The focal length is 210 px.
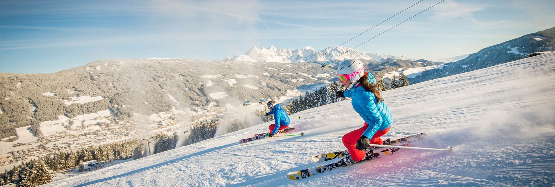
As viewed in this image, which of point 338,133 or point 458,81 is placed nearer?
point 338,133

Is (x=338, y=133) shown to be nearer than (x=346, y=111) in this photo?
Yes

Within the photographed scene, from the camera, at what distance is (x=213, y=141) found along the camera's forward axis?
12.7 meters

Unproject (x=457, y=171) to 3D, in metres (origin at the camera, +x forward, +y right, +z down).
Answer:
(2.77, 2.40, 1.04)

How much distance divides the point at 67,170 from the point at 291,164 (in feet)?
247

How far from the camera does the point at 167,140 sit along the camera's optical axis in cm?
6844

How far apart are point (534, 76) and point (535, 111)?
814 centimetres

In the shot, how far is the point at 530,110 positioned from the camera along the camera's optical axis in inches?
168

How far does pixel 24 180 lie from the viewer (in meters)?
23.4

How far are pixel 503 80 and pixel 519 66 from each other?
228 inches

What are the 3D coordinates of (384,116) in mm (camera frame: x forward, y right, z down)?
(3709, 1913, 404)

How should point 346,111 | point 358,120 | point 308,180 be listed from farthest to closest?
point 346,111 → point 358,120 → point 308,180

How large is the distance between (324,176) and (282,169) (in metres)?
1.02

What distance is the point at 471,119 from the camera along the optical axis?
15.4 feet

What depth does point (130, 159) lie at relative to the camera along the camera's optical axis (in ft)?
225

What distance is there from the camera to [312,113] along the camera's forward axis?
1524 centimetres

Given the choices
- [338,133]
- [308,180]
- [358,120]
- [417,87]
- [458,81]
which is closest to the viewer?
[308,180]

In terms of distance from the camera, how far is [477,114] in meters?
5.07

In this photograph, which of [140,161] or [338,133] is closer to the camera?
[338,133]

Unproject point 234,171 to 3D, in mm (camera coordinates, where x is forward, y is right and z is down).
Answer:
(5043, -1033, 1887)

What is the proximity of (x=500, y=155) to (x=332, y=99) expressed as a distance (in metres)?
48.8

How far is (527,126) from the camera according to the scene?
3479mm

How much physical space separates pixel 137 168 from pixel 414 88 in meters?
19.5
